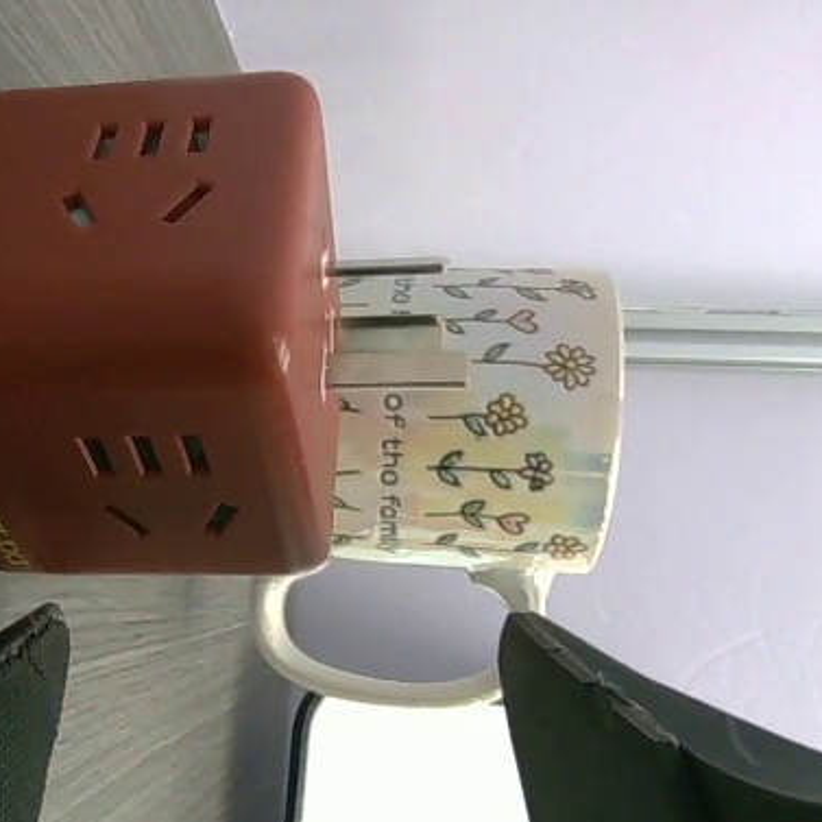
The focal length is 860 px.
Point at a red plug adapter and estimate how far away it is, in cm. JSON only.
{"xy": [81, 321], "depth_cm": 9.8}
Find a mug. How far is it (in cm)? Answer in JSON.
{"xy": [485, 419], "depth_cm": 21.6}
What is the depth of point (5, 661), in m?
0.127
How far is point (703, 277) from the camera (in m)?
0.462
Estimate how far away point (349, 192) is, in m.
0.390
